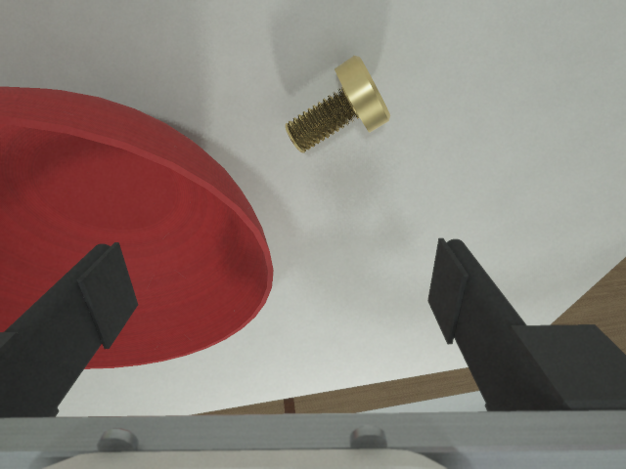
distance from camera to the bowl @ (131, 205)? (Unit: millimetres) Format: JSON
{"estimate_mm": 239}

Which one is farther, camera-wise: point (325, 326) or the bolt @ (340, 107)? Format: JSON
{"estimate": "point (325, 326)"}

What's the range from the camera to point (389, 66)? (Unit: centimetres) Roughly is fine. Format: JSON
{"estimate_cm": 20}

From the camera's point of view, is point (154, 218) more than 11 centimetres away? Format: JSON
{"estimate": true}

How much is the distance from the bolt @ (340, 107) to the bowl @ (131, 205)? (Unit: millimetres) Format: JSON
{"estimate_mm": 153}

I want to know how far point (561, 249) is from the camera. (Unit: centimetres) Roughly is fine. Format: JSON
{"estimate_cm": 39}

